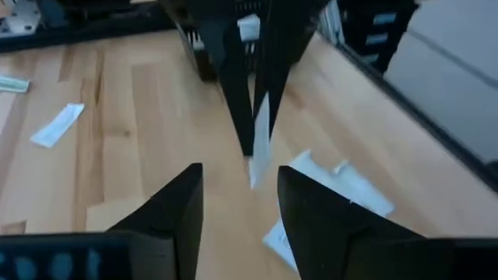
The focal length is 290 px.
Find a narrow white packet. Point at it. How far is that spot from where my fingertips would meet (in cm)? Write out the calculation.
Where the fingertips would meet: at (244, 177), depth ≈ 11.0 cm
Narrow white packet: at (49, 134), depth ≈ 27.8 cm
Ahead = object depth − fingertip depth = 27.8 − 11.0 = 16.8 cm
Right of the fingertips ≈ -17.5 cm
Down from the fingertips ≈ -1.2 cm
Straight-line distance = √(ahead² + right² + down²) = √(16.8² + (-17.5)² + (-1.2)²) = 24.3 cm
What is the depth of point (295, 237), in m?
0.087
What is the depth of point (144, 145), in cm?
26.8
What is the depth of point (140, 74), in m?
0.350
